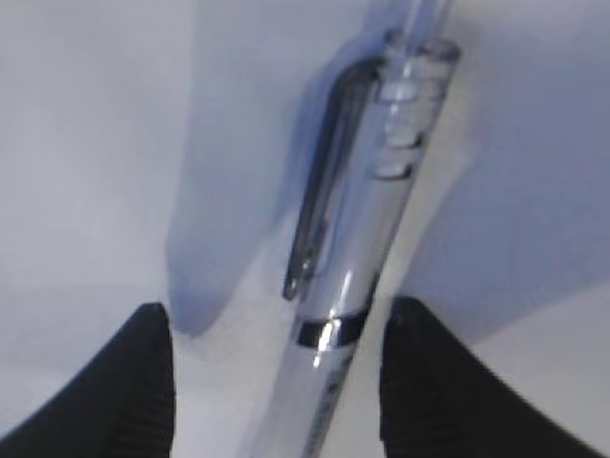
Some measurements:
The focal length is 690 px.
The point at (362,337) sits 5 in from the camera.
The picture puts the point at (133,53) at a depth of 4 in.
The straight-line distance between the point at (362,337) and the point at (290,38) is 2 in.
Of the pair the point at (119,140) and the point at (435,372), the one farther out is the point at (119,140).
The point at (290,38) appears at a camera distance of 4 in.
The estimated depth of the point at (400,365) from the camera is 4 in.
